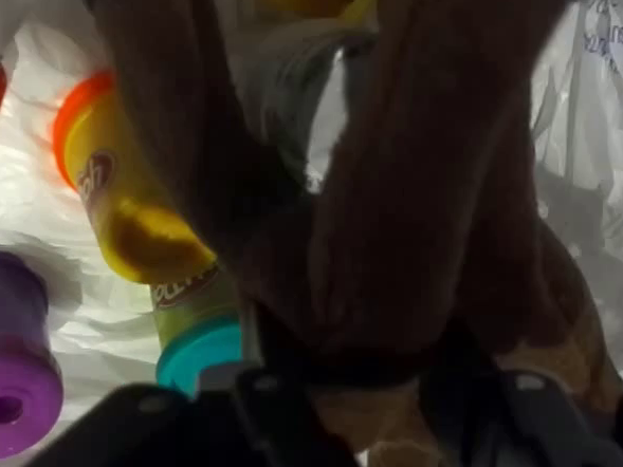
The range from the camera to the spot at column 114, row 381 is 29 cm.
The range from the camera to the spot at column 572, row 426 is 11 cm.
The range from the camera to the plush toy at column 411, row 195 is 13 cm.
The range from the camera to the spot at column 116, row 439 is 11 cm.
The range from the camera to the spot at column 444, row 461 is 15 cm.
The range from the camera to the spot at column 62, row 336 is 28 cm.
